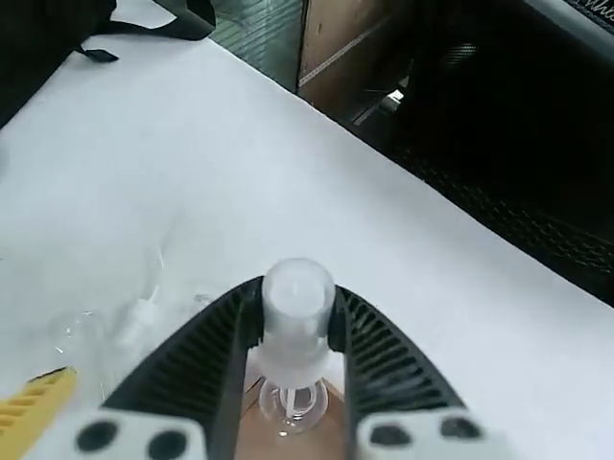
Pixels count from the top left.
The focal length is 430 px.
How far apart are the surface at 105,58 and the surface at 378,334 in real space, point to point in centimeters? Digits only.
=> 55
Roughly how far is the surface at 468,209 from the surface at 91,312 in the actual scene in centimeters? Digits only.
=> 40
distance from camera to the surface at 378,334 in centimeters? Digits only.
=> 11
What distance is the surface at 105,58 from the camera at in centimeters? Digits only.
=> 52
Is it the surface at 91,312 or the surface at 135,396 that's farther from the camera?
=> surface at 91,312
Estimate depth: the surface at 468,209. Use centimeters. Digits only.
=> 50
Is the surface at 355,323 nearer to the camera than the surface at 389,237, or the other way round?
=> surface at 355,323
